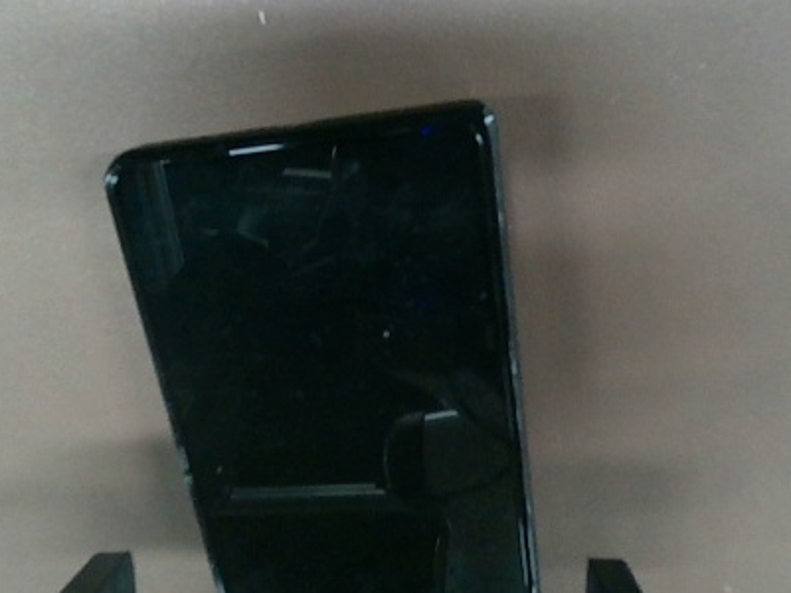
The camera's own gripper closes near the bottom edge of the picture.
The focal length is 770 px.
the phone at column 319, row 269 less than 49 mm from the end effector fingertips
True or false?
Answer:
False
